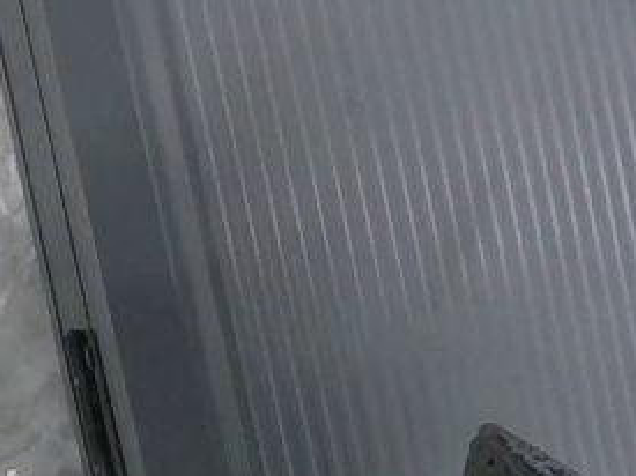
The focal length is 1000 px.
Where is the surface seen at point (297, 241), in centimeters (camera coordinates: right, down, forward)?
(-0.5, 0.1, 19.7)

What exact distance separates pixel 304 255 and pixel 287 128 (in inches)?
0.99

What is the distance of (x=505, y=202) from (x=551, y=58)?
0.034 m

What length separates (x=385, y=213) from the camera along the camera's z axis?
205 mm

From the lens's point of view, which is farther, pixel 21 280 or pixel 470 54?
pixel 21 280

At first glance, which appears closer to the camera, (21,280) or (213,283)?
(213,283)

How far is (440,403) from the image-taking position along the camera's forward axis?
0.207 m

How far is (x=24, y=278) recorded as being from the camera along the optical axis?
269mm

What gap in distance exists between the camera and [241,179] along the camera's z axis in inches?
7.61

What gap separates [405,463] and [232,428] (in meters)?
0.038

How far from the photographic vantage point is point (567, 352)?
0.220 m

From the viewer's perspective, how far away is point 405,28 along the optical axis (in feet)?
0.692

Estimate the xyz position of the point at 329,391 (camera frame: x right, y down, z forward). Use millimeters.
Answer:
(2, 31, 197)

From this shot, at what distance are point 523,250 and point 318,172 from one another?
0.164 ft

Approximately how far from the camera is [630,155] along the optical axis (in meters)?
0.232

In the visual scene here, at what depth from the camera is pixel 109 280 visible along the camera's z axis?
0.597 ft

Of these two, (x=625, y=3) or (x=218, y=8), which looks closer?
(x=218, y=8)
